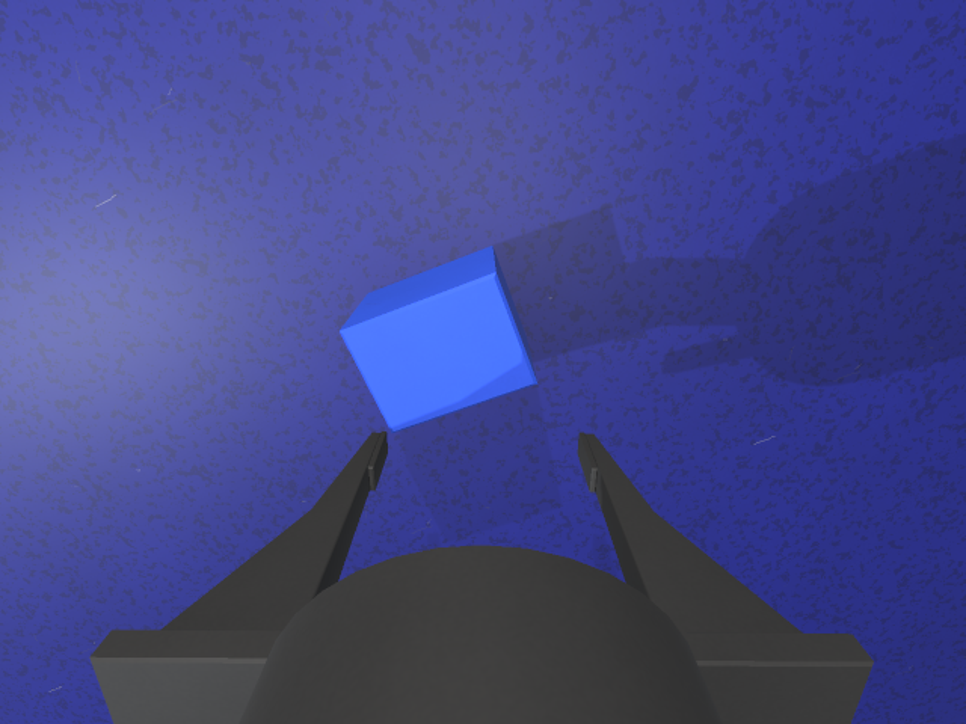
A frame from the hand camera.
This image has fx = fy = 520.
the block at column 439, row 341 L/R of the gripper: left
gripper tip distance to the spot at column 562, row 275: 6.5 centimetres
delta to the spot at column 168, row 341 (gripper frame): left: 11.5 centimetres / up: 2.1 centimetres / forward: 3.7 centimetres
